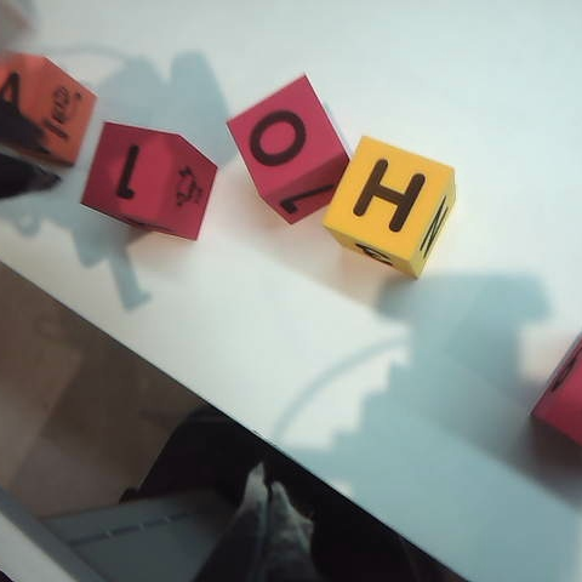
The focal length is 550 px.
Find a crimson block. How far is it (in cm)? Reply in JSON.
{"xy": [149, 181], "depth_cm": 30.8}
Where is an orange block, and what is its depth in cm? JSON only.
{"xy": [47, 96], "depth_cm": 34.9}
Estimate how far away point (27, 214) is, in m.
0.39
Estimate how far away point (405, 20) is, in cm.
33.6
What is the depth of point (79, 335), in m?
1.22
